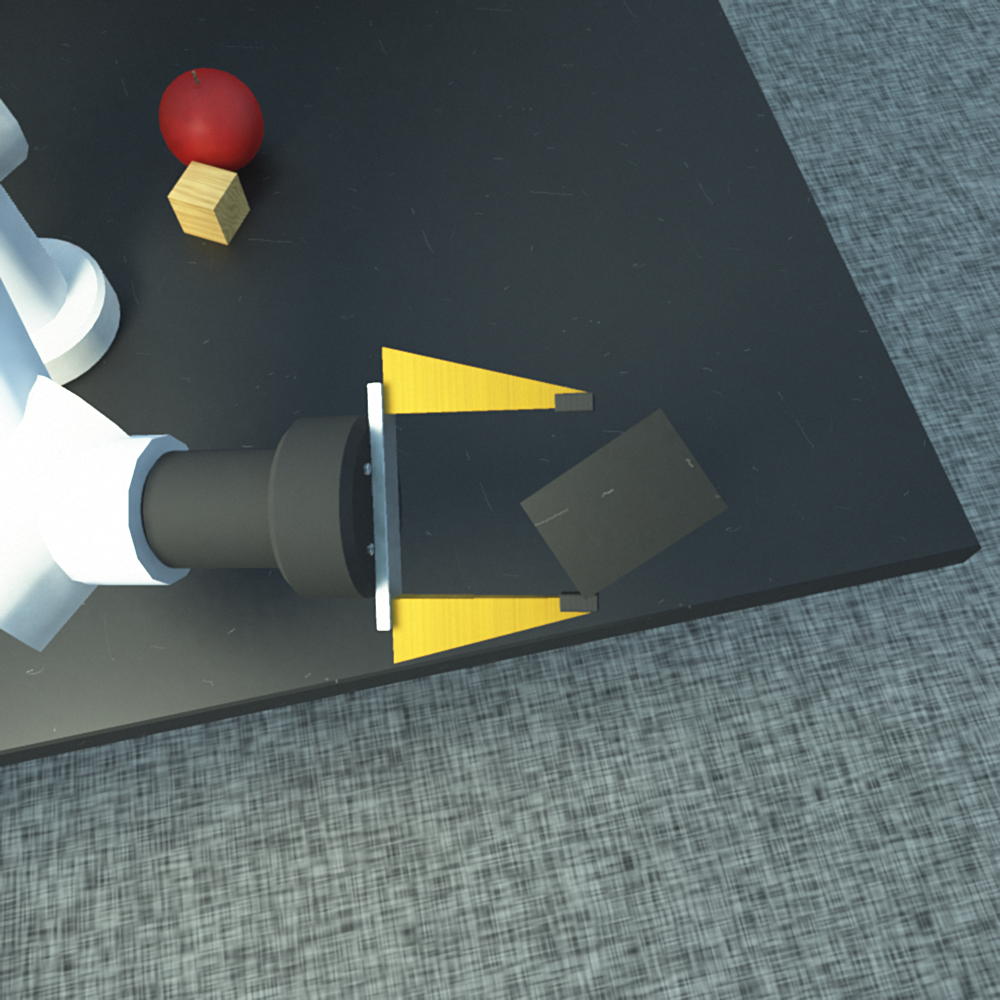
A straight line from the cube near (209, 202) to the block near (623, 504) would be 458 mm long.
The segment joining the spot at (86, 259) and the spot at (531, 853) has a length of 997 mm.
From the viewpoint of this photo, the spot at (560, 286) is 674 mm away.
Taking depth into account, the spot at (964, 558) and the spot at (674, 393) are 220 mm apart.
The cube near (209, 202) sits 663 mm from the camera.
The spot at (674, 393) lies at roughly 632 mm from the camera.
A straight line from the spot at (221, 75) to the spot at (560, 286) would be 301 mm long.
